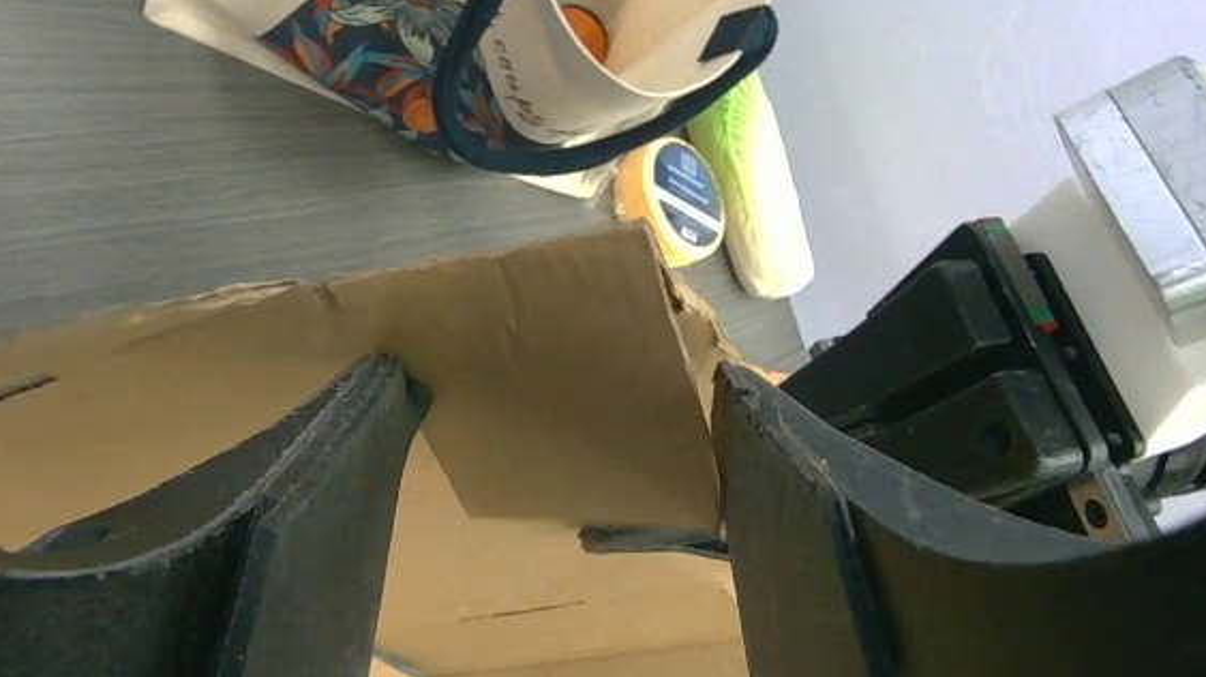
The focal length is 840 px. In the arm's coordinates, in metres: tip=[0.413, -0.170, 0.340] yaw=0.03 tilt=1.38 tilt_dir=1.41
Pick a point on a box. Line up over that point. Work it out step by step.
Box: at (566, 358)
Spot straight below the gripper: (557, 375)
Error right in the image ≈ -0.008 m
Error up in the image ≈ -0.001 m
Image right, in the arm's axes = (cos(yaw), sin(yaw)) = (cos(0.03), sin(0.03)) = (1.000, 0.030)
Image up, in the arm's axes = (-sin(yaw), cos(yaw)) = (-0.030, 1.000)
Move = error right × image right + error up × image up = -0.008 × (1.000, 0.030) + (-0.001) × (-0.030, 1.000) = (-0.008, -0.001) m
Target = tip + move = (0.413, -0.170) + (-0.008, -0.001) = (0.405, -0.171) m
Distance to move = √((-0.008)² + (-0.001)²) = 0.008 m
Lined up to begin with (within 0.02 m)? 0.008 < 0.02, so yes
